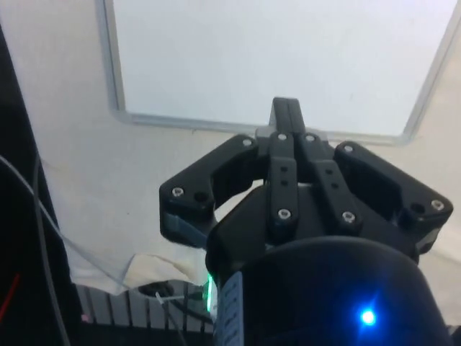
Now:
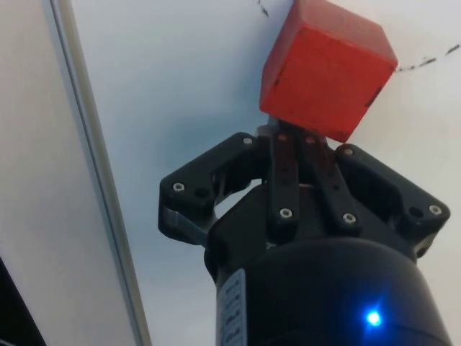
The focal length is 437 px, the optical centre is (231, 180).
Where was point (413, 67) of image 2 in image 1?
out of view
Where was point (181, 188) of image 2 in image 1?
moved
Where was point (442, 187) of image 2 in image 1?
out of view
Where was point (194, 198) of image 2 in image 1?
moved
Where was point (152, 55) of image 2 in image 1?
out of view
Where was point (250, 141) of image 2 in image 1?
moved
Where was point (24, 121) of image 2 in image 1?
out of view
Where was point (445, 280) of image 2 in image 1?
[355, 15]
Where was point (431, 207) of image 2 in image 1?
moved
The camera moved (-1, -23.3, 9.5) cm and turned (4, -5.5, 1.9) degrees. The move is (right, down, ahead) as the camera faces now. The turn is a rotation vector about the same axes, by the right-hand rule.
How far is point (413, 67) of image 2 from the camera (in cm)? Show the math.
Same point in image 1: out of view, so can't triangulate
Depth by eye ≈ 25.5 cm
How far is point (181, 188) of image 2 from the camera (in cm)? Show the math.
Same point in image 1: it moved, so can't triangulate
Depth by eye ≈ 16.2 cm
